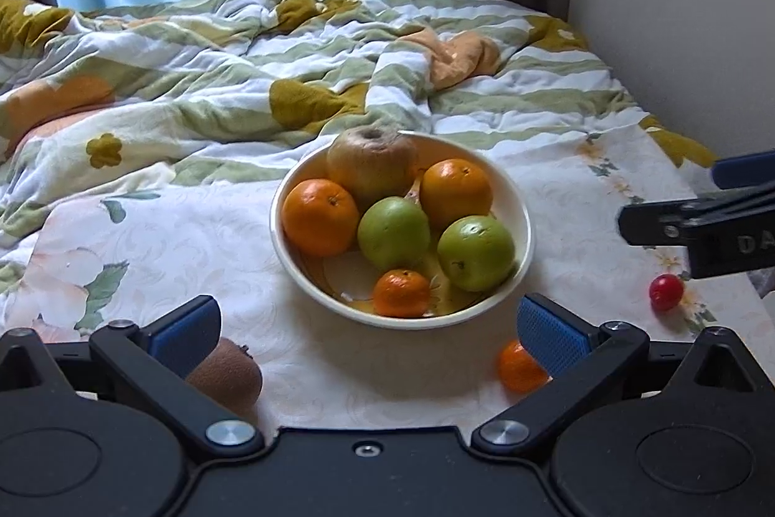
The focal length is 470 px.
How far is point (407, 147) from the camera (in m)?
0.35
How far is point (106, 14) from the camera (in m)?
1.10
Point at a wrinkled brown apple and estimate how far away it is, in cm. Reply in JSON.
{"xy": [372, 161], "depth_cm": 33.7}
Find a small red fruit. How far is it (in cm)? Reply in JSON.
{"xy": [666, 290], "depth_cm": 30.4}
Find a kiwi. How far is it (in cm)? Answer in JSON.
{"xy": [230, 378], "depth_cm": 23.8}
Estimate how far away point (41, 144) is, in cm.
66.6
